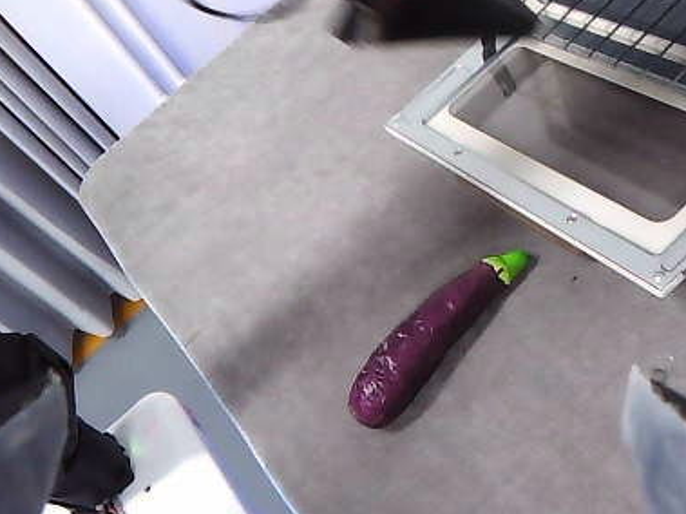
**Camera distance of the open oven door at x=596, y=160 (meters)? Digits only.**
0.630

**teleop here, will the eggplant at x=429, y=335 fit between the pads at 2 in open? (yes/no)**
Yes.

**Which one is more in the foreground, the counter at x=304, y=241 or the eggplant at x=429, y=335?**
eggplant

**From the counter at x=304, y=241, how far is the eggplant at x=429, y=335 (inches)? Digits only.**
7.6

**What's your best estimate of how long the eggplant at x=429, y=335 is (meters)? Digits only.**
0.159

